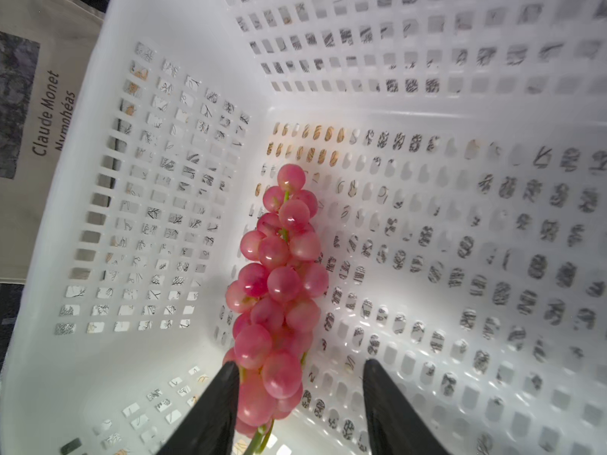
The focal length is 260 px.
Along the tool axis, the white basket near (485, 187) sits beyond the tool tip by 62 millimeters.
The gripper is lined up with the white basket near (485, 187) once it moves 94 millimeters to the right and 48 millimeters up.
